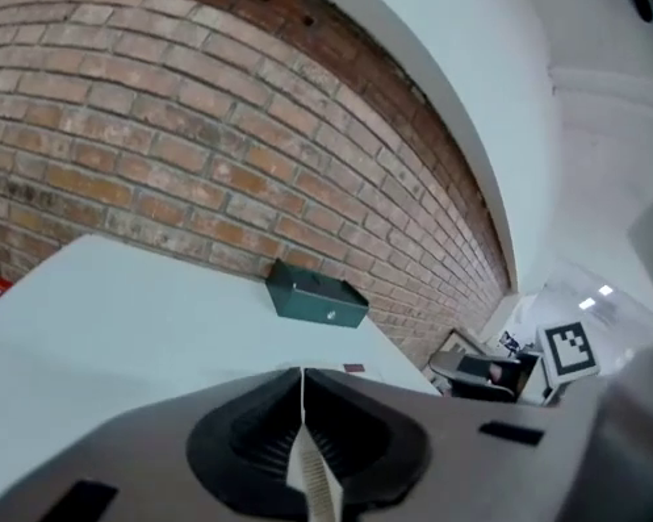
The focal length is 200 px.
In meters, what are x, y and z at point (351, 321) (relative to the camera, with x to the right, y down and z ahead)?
(0.068, 0.159, 0.512)

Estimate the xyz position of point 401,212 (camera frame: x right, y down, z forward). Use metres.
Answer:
(0.253, -0.164, 0.654)

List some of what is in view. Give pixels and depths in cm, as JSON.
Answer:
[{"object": "table", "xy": [120, 317], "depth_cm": 18.1}, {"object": "green box", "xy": [314, 296], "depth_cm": 42.2}]

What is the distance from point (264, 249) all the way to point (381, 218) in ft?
1.225

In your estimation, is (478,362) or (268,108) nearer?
(478,362)

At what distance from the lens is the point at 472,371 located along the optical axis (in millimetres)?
165

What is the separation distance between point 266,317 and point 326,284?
0.196 metres

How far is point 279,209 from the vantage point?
46.0 cm

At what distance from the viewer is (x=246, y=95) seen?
1.071ft

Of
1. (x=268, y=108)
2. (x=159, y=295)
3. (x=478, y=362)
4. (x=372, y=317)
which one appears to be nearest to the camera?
(x=478, y=362)

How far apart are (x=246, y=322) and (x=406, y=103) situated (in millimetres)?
721

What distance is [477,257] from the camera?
1125 millimetres

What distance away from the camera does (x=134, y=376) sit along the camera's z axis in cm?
13.7

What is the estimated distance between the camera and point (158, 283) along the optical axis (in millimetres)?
285

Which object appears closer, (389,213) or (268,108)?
(268,108)

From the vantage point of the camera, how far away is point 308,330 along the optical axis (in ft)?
1.352

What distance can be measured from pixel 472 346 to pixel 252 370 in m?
1.718

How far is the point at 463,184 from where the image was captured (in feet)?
2.514
